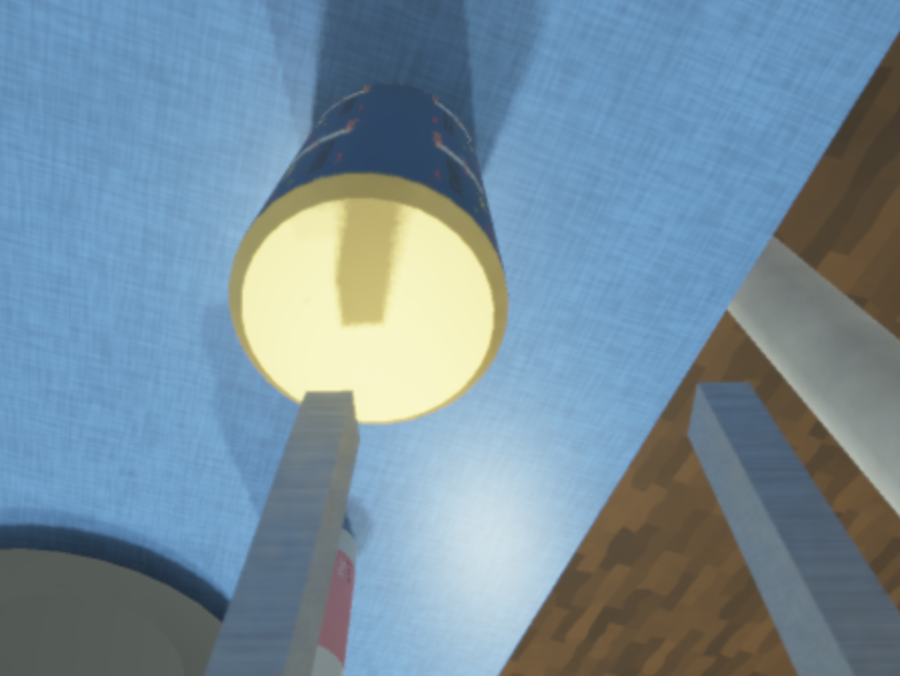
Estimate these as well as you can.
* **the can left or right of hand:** left
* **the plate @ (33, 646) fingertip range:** 40.5 cm
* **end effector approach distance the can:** 2.7 cm
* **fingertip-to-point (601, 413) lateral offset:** right: 5.7 cm
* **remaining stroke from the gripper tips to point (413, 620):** 14.8 cm
